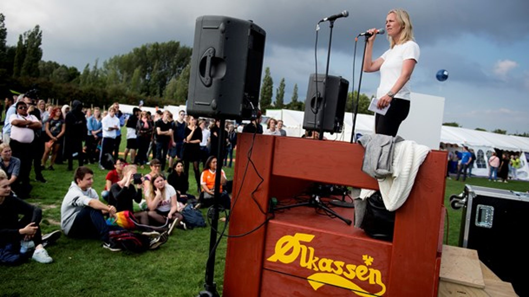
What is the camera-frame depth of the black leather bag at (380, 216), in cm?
254.9
